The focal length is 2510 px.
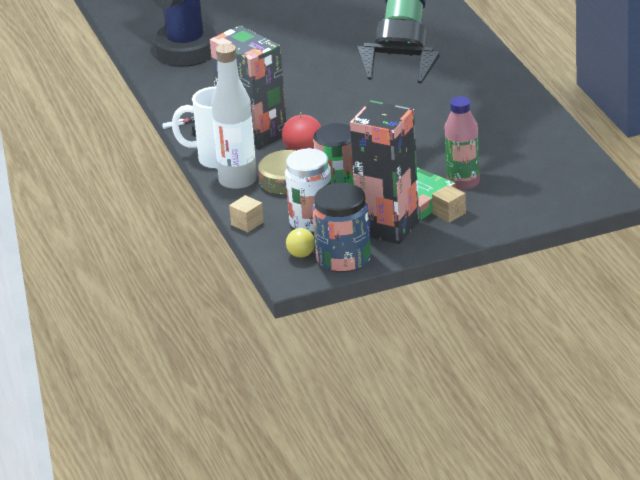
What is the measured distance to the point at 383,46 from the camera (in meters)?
3.85

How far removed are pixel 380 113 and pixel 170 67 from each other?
668 mm

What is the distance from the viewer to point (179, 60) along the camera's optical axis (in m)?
4.23

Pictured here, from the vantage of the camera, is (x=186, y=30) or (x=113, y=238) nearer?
(x=186, y=30)

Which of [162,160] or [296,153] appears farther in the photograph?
[162,160]

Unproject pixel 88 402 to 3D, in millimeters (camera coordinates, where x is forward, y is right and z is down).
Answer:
(5013, -462, 324)

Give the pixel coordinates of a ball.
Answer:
(300, 242)

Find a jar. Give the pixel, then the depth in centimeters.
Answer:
(305, 185), 372.6 centimeters

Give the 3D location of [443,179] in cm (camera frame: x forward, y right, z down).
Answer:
(383.3, 18.8, -9.2)

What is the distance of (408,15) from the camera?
3.85m

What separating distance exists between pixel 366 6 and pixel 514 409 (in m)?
0.95

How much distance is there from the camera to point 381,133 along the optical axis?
3642mm

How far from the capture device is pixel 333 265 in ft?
12.05

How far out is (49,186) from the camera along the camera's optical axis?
5.72 meters

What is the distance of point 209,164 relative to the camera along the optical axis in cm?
395.3

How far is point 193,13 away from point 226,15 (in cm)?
17.9

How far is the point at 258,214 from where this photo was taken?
3795mm

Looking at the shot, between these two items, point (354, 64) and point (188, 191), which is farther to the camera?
point (188, 191)

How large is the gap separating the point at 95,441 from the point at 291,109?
1.08 metres
